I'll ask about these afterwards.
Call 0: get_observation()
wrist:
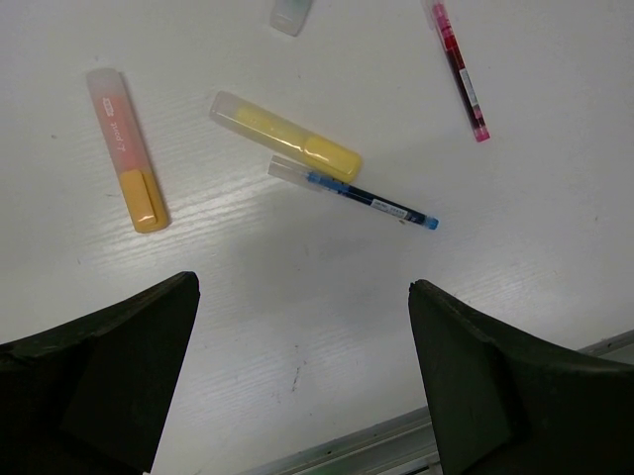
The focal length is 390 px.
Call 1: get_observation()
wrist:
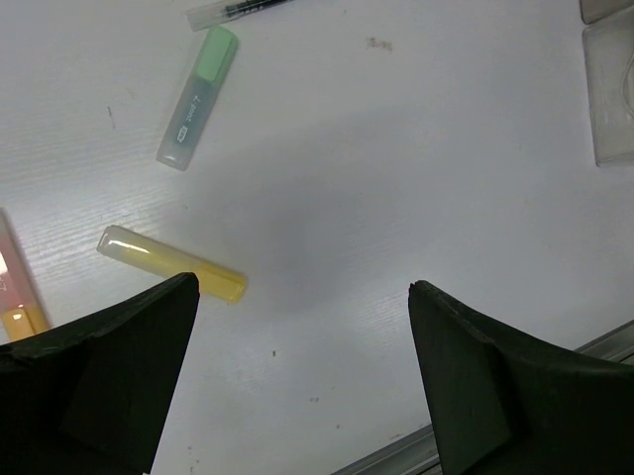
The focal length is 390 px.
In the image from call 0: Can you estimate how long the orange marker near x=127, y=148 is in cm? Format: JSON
{"value_cm": 12.2}
